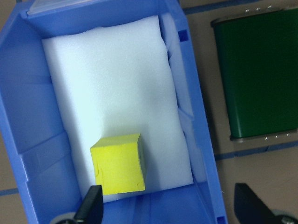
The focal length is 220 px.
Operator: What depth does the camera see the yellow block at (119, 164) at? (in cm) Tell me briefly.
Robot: The depth at the yellow block at (119, 164) is 26.1cm.
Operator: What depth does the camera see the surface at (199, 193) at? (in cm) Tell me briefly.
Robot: The depth at the surface at (199, 193) is 29.1cm.
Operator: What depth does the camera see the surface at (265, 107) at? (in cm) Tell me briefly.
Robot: The depth at the surface at (265, 107) is 27.2cm.
